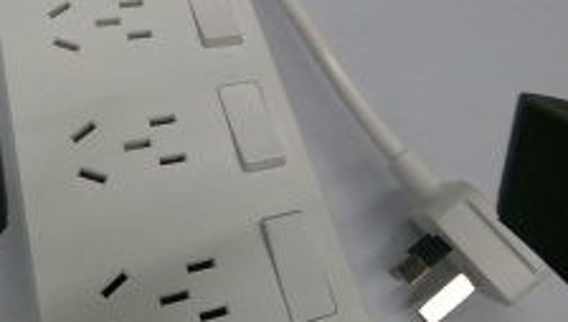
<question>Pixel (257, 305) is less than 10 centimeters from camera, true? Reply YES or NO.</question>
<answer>NO</answer>
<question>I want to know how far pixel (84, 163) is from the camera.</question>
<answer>Pixel (84, 163) sits about 14.9 centimeters away.</answer>
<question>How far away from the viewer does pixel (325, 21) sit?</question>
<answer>22.7 centimeters from the camera.</answer>
